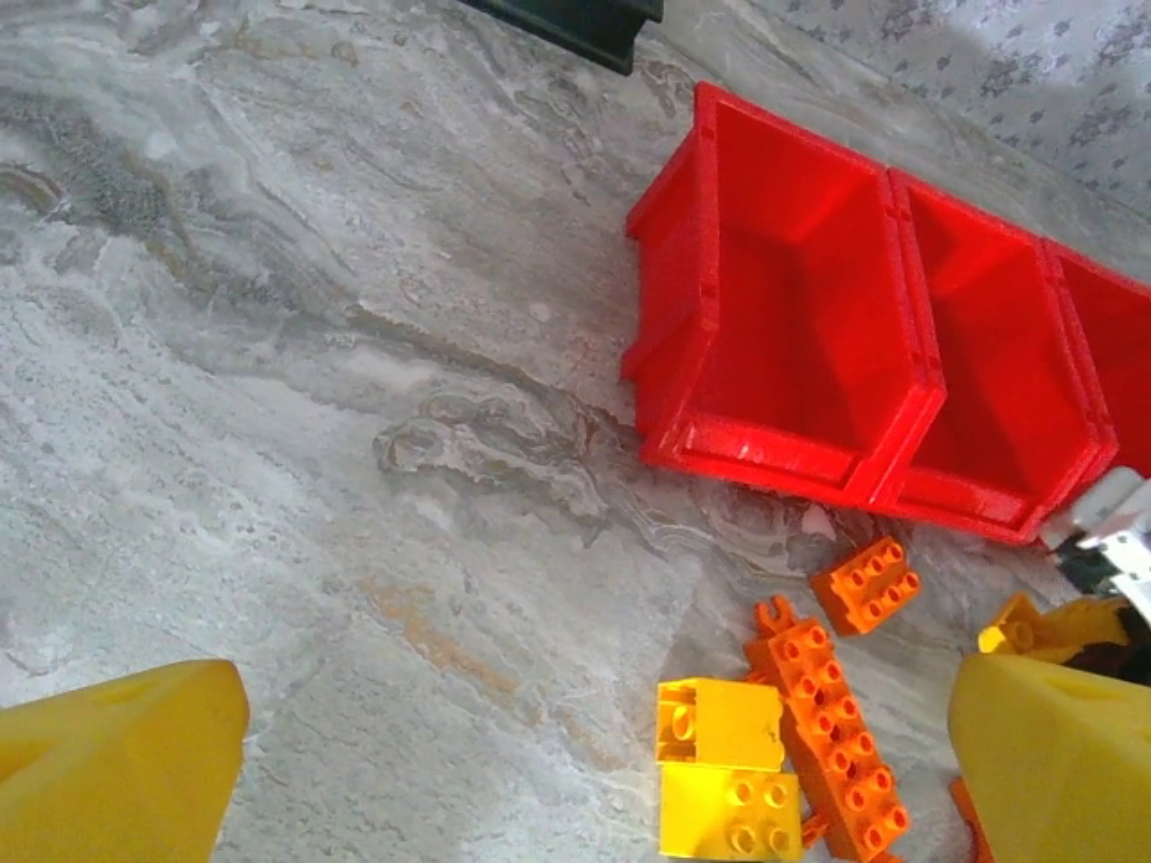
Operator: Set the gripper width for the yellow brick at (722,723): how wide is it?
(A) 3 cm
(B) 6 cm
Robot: (A)
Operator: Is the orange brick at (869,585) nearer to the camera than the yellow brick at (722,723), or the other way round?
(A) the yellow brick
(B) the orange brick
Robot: (A)
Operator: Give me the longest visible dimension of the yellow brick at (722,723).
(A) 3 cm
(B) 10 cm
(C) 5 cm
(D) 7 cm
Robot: (C)
